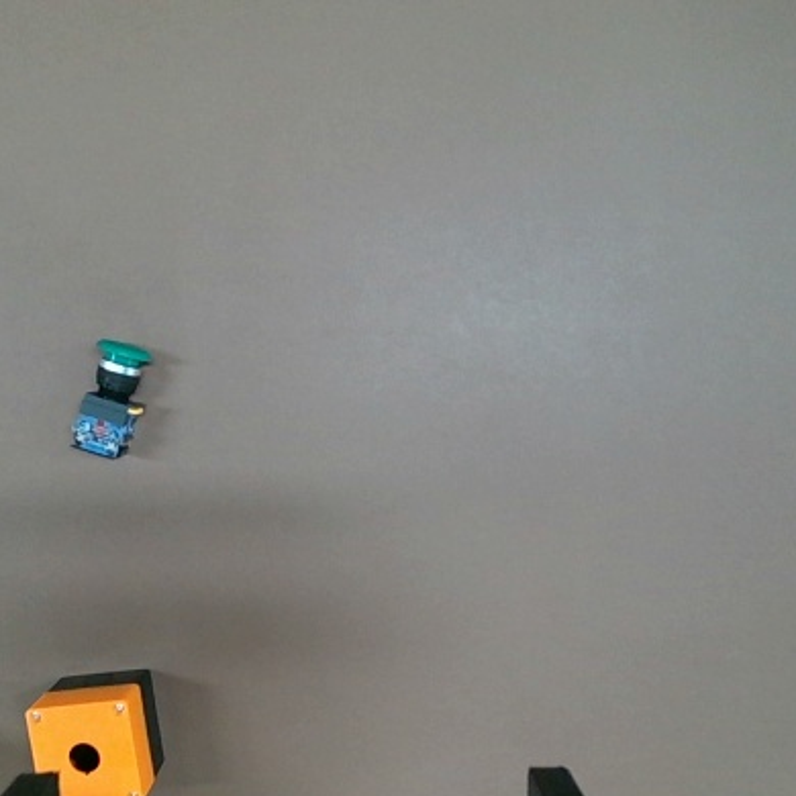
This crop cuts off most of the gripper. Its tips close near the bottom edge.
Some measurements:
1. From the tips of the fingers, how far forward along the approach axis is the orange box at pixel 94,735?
36.4 centimeters
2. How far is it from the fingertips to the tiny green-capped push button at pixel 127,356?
43.3 centimeters
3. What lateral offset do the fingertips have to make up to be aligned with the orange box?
left 16.0 centimeters
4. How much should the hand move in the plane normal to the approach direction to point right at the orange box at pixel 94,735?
left 16.0 centimeters / down 15.0 centimeters
